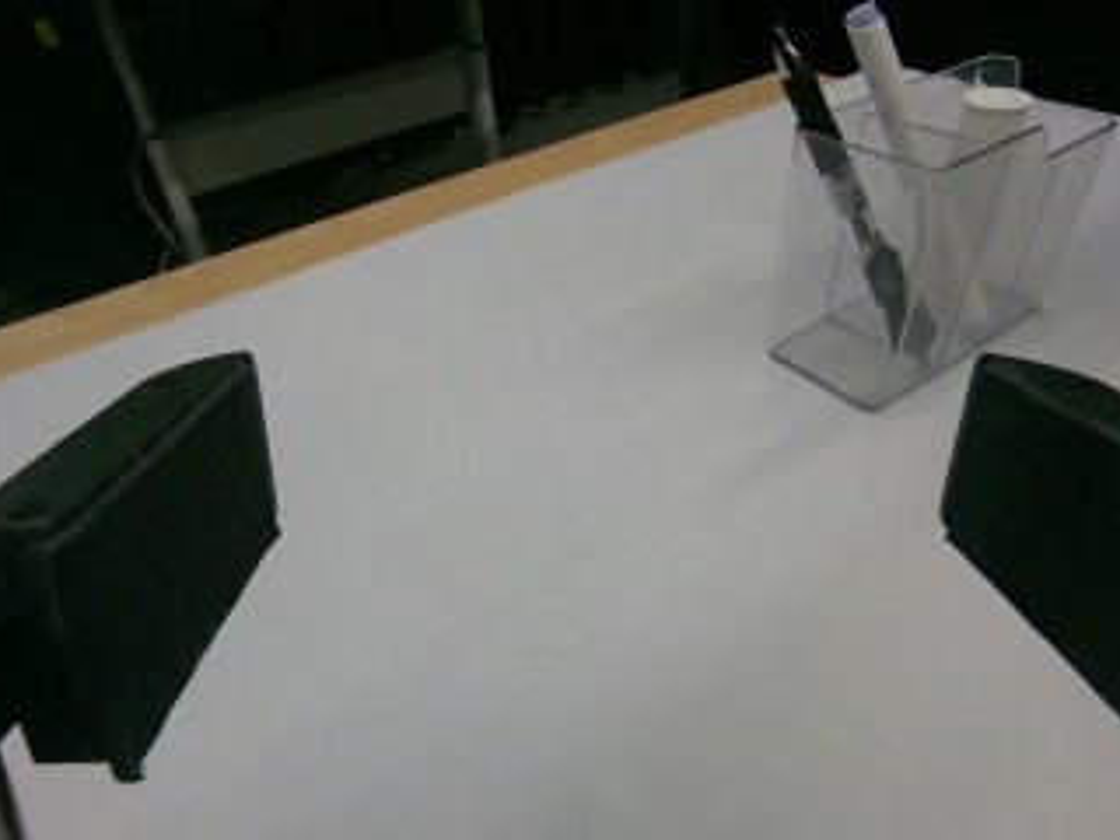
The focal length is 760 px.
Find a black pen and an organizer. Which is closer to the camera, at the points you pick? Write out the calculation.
Black pen: pixel (883, 274), depth ≈ 27.6 cm
Organizer: pixel (971, 176), depth ≈ 25.1 cm
Depths: 25.1 < 27.6
Answer: organizer
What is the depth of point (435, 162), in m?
2.34
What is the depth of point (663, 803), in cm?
19.6
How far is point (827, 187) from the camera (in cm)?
27.6
